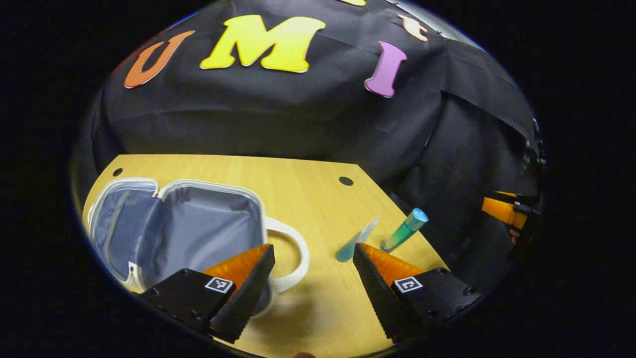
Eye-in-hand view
Query: ok so the white loop handle seen at (295, 248) and the wooden table seen at (308, 189), which one is further away from the camera in this shot
Result: The wooden table.
Query: Let me know how far beyond the small suitcase seen at (198, 223) the point at (443, 219) sits along the viewing direction. [millimetres]
Result: Around 409 millimetres.
Query: Estimate the true distance between the point at (309, 76) and the small suitcase seen at (198, 223). [millimetres]
Result: Around 501 millimetres.
Query: Does the point at (244, 85) lie farther from the camera than the blue cap seen at (415, 218)?
Result: Yes.
Query: Distance of the point at (258, 194) from the lens? [millimetres]
Result: Around 359 millimetres.
